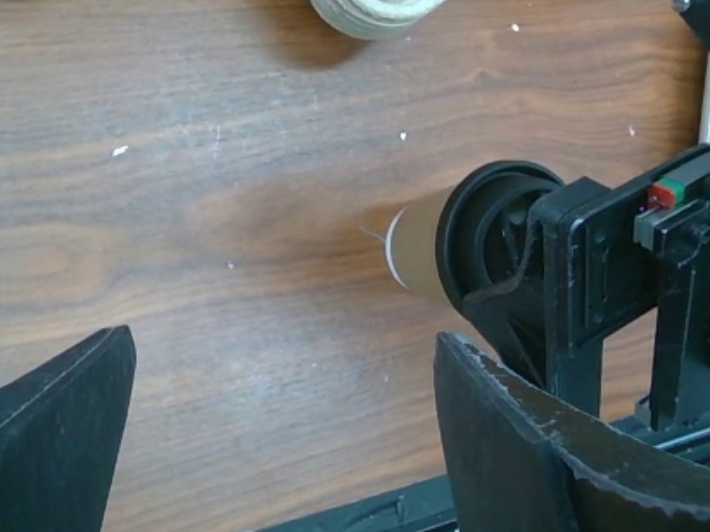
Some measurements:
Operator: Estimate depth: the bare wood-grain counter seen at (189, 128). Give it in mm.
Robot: 376 mm.
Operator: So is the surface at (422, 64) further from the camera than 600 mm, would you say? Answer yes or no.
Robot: No.
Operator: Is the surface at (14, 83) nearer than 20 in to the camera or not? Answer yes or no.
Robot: Yes.
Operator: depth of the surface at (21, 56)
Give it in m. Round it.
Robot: 0.34 m.
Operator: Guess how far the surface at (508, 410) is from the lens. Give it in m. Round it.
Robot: 0.10 m.
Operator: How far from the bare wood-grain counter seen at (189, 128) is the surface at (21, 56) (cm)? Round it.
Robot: 9 cm.
